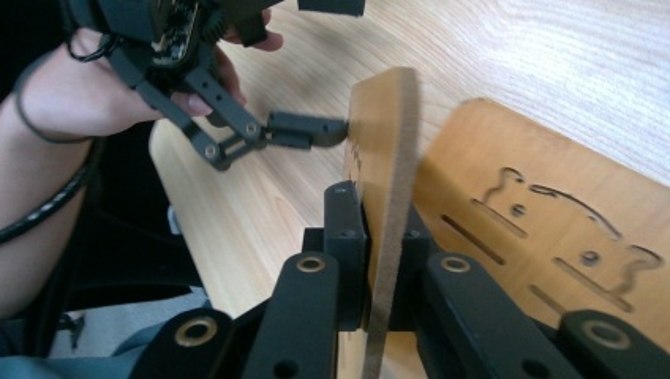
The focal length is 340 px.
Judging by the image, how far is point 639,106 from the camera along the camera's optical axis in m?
0.132

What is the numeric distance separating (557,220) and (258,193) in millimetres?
214

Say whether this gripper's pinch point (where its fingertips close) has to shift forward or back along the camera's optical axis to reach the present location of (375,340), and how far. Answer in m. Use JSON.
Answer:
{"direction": "back", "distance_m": 0.038}

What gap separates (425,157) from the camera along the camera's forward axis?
180mm

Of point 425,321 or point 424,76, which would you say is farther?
point 424,76

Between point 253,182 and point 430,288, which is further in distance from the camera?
point 253,182

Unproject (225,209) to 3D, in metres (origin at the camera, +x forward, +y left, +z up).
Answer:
(0.318, 0.101, -0.019)

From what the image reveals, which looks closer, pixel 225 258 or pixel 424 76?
pixel 424 76

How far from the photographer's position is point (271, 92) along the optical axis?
293 mm

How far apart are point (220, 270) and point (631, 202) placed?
11.44 inches

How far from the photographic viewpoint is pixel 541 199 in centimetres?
14.2

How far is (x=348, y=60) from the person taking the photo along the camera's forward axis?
0.237m

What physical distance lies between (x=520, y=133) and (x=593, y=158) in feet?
0.095

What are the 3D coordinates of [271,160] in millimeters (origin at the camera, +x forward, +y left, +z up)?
(281, 52, 24)

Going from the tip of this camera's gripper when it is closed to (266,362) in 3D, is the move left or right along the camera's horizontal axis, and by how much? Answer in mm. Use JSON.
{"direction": "left", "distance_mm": 19}

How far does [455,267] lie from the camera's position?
0.072 meters

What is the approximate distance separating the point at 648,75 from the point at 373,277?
5.55 inches

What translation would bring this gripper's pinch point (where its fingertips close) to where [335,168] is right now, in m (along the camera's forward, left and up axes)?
(0.120, 0.008, 0.021)

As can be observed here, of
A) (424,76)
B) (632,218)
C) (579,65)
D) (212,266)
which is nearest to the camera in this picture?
(632,218)

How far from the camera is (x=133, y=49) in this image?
17.3cm

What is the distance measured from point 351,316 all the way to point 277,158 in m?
0.209

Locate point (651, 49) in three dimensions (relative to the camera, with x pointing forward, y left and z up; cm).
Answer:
(13.1, -12.2, 5.4)

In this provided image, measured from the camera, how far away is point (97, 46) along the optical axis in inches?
7.08

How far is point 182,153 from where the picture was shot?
391 mm

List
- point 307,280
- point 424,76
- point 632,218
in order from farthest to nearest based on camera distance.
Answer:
point 424,76, point 632,218, point 307,280

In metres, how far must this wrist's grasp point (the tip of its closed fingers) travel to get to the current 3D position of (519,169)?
0.082

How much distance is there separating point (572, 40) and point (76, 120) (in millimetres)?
277
